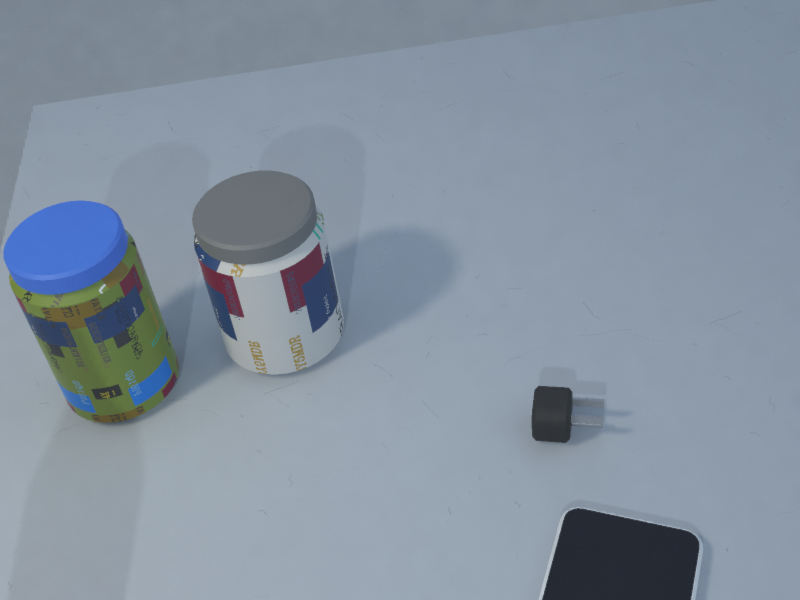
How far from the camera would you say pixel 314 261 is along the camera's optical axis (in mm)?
656

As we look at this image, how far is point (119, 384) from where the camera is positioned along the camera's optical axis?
0.663 m

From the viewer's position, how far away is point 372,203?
823mm

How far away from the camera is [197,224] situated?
64.7cm

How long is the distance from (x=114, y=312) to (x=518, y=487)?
0.836 feet

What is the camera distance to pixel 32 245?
622 mm

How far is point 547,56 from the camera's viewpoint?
0.943 metres

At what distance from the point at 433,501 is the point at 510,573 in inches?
2.52

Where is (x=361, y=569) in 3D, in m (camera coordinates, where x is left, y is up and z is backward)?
(0.021, -0.148, -0.596)

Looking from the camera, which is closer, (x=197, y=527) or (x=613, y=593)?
(x=613, y=593)

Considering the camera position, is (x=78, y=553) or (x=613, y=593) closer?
(x=613, y=593)

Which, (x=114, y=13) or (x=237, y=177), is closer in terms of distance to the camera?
(x=237, y=177)

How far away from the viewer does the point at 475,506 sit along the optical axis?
618mm

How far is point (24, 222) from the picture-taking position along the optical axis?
2.095ft

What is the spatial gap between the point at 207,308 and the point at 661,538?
1.146ft

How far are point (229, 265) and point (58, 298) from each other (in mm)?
98

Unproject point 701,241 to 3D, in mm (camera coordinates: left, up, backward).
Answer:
(-210, 41, -755)
